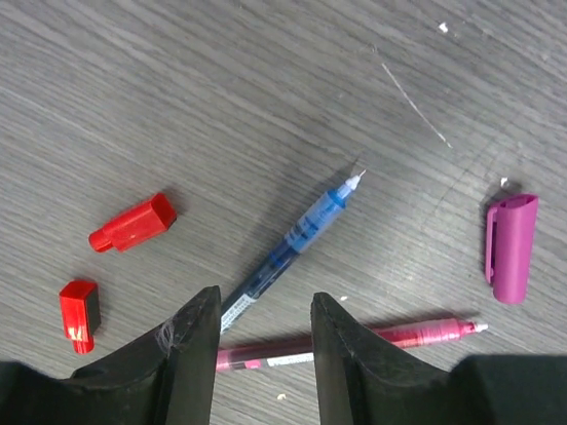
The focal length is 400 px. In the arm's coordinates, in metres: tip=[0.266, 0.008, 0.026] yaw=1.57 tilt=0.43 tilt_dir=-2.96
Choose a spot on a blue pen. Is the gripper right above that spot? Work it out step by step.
Blue pen: pixel (293, 247)
Where the gripper would land: (263, 281)
Error right in the image ≈ 0.011 m
Error up in the image ≈ 0.016 m
Image right, in the arm's axes = (cos(yaw), sin(yaw)) = (cos(1.57), sin(1.57)) = (0.001, 1.000)
Image up, in the arm's axes = (-sin(yaw), cos(yaw)) = (-1.000, 0.001)
Move = error right · image right + error up · image up = 0.011 · (0.001, 1.000) + 0.016 · (-1.000, 0.001) = (-0.016, 0.011) m
Target = tip + move = (0.266, 0.008) + (-0.016, 0.011) = (0.250, 0.019) m
Distance to move = √((-0.016)² + 0.011²) = 0.019 m
Lined up (within 0.02 m)? 0.019 < 0.02, so yes
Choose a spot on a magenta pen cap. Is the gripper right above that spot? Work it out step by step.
Magenta pen cap: pixel (511, 249)
Where the gripper would land: (263, 281)
Error right in the image ≈ 0.087 m
Error up in the image ≈ 0.020 m
Image right, in the arm's axes = (cos(yaw), sin(yaw)) = (cos(1.57), sin(1.57)) = (0.001, 1.000)
Image up, in the arm's axes = (-sin(yaw), cos(yaw)) = (-1.000, 0.001)
Move = error right · image right + error up · image up = 0.087 · (0.001, 1.000) + 0.020 · (-1.000, 0.001) = (-0.020, 0.087) m
Target = tip + move = (0.266, 0.008) + (-0.020, 0.087) = (0.246, 0.095) m
Distance to move = √((-0.020)² + 0.087²) = 0.089 m
Lined up (within 0.02 m)? 0.089 ≥ 0.02, so no
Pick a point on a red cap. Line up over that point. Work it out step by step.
Red cap: pixel (131, 225)
Where the gripper would land: (263, 281)
Error right in the image ≈ -0.048 m
Error up in the image ≈ 0.024 m
Image right, in the arm's axes = (cos(yaw), sin(yaw)) = (cos(1.57), sin(1.57)) = (0.001, 1.000)
Image up, in the arm's axes = (-sin(yaw), cos(yaw)) = (-1.000, 0.001)
Move = error right · image right + error up · image up = -0.048 · (0.001, 1.000) + 0.024 · (-1.000, 0.001) = (-0.024, -0.048) m
Target = tip + move = (0.266, 0.008) + (-0.024, -0.048) = (0.242, -0.040) m
Distance to move = √((-0.024)² + (-0.048)²) = 0.054 m
Lined up already (within 0.02 m)? 0.054 ≥ 0.02, so no
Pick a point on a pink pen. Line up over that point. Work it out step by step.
Pink pen: pixel (419, 334)
Where the gripper would land: (263, 281)
Error right in the image ≈ 0.064 m
Error up in the image ≈ -0.022 m
Image right, in the arm's axes = (cos(yaw), sin(yaw)) = (cos(1.57), sin(1.57)) = (0.001, 1.000)
Image up, in the arm's axes = (-sin(yaw), cos(yaw)) = (-1.000, 0.001)
Move = error right · image right + error up · image up = 0.064 · (0.001, 1.000) + (-0.022) · (-1.000, 0.001) = (0.022, 0.064) m
Target = tip + move = (0.266, 0.008) + (0.022, 0.064) = (0.288, 0.072) m
Distance to move = √(0.022² + 0.064²) = 0.068 m
Lined up already (within 0.02 m)? 0.068 ≥ 0.02, so no
